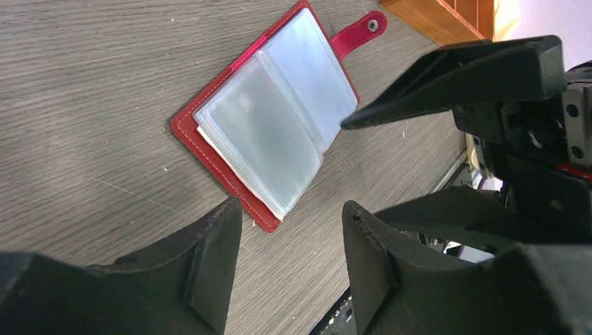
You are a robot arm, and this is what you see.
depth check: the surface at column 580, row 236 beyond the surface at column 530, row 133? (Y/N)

N

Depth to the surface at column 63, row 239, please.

13.8 centimetres

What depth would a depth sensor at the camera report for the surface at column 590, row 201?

13.1 centimetres

